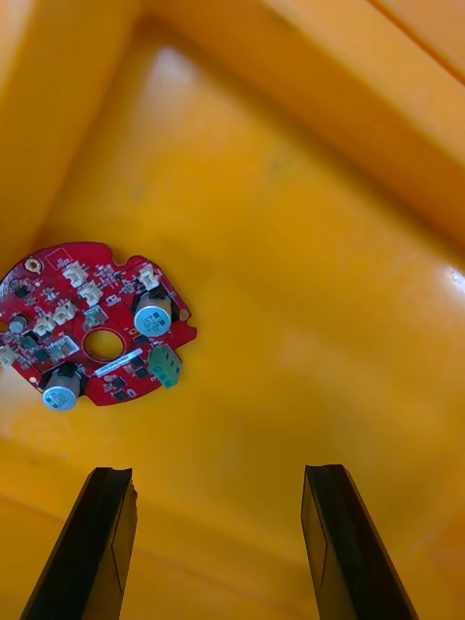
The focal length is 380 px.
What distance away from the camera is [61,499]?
23.2 centimetres

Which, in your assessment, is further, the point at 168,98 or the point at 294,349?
the point at 294,349

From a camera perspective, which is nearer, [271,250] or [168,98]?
[168,98]

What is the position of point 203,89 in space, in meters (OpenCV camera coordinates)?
(-0.008, -0.086, 0.155)

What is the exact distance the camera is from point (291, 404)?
0.694 ft

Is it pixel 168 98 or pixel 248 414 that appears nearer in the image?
pixel 168 98

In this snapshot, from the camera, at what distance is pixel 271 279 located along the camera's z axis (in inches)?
7.28

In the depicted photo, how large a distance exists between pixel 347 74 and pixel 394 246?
9.9 centimetres

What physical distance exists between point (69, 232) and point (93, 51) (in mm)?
75

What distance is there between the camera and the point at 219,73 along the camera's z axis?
152 millimetres

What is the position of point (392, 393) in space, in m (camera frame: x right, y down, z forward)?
(0.095, 0.052, 0.211)

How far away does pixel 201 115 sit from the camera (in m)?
0.158

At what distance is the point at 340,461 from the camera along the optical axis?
228 millimetres

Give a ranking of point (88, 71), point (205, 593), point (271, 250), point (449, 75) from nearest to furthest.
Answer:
1. point (449, 75)
2. point (88, 71)
3. point (271, 250)
4. point (205, 593)

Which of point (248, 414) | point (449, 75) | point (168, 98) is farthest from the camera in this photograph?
point (248, 414)

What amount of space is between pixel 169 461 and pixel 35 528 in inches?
3.72

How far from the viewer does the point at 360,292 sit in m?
0.188

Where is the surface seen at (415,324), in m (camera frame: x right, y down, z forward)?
(0.099, 0.012, 0.196)

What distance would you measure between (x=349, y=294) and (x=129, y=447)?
14.9cm

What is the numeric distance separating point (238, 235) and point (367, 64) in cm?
9.0

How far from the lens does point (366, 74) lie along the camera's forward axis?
0.099 m

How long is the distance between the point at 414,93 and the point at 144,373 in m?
0.160

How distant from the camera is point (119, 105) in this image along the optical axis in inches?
6.15
